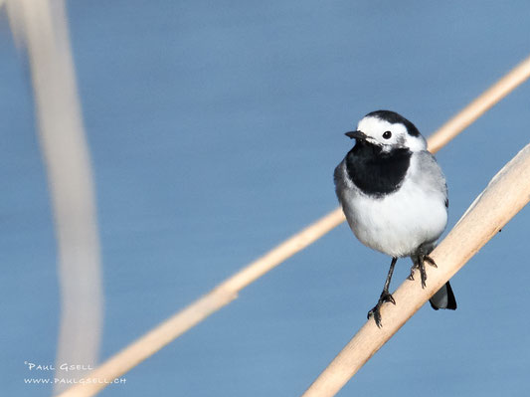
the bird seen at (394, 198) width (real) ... 4.9 centimetres.
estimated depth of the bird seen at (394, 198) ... 52.7 centimetres.
